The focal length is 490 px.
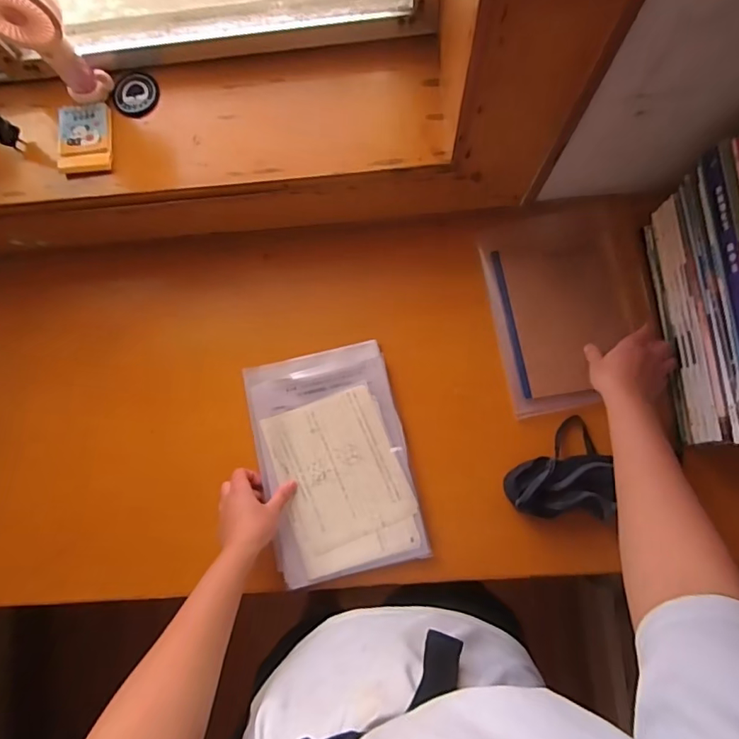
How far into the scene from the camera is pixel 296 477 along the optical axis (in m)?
0.638

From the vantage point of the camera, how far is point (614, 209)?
692 mm

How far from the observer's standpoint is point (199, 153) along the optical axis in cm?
60.9

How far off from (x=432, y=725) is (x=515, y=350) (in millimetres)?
466

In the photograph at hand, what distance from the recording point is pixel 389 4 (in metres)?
0.571

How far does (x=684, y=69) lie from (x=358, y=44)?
371 millimetres

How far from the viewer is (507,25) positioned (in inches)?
15.31

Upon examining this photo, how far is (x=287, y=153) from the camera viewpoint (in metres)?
0.607

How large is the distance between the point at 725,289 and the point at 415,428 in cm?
38.2

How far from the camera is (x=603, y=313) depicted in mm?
650

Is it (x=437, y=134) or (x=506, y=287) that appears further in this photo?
(x=506, y=287)

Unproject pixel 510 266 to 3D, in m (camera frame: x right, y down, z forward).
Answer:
(0.193, -0.141, 0.673)

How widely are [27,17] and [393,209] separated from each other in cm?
43.3

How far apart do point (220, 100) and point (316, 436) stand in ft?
1.459

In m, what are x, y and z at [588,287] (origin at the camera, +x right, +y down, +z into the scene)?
(0.290, -0.108, 0.652)

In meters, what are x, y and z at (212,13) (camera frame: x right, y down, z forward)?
(-0.193, -0.438, 0.606)

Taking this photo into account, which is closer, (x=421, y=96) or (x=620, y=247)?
(x=421, y=96)

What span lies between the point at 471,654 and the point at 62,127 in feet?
2.493

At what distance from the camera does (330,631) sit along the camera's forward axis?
0.542 metres

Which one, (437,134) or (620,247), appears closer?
(437,134)

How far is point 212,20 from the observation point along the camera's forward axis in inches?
23.52
